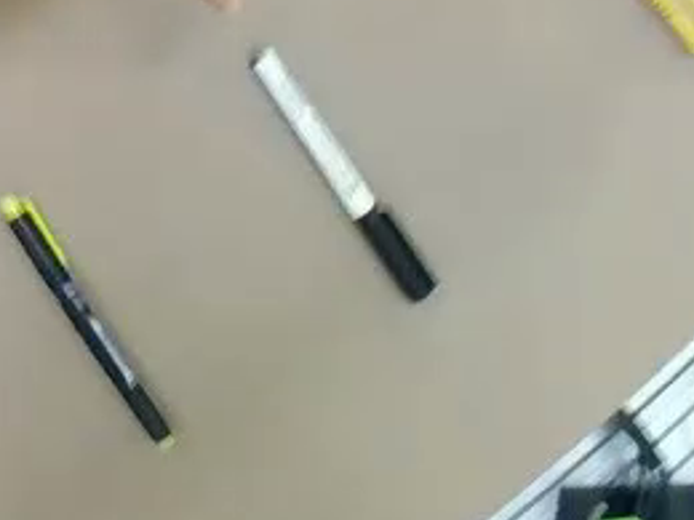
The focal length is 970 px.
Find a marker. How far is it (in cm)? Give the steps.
Position in the image: (367, 214)
Edges: (257, 57), (427, 296)
Size in pixels = sqrt((427 - 257)^2 + (296 - 57)^2) = 293 px
Physical size: about 13.4 cm
Distance from the camera = focal length * physical size / size in pixels = 970 * 13.4 / 293 = 44.4 cm
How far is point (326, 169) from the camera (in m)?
0.434
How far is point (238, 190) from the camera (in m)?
0.437
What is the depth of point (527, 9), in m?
0.442
